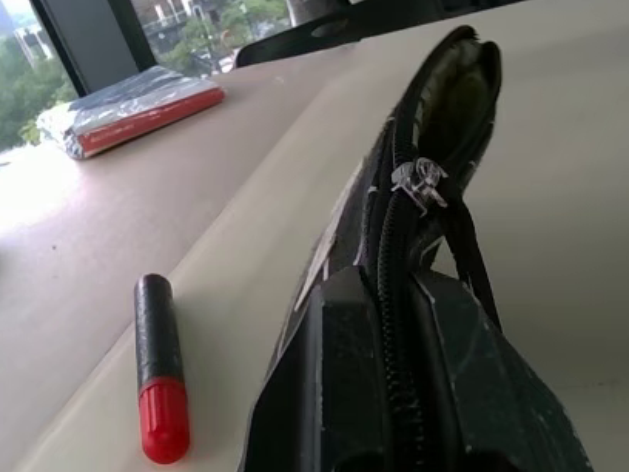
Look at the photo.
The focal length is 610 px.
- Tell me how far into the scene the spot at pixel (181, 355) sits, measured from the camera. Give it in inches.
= 10.5
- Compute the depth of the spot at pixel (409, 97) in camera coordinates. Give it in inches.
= 5.3
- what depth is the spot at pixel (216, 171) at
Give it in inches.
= 17.7
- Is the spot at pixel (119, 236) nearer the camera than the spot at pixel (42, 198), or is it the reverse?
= spot at pixel (119, 236)
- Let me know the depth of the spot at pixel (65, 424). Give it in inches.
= 9.9
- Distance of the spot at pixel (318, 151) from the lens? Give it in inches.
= 16.7
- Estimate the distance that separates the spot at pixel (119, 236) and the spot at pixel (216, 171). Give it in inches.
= 3.5
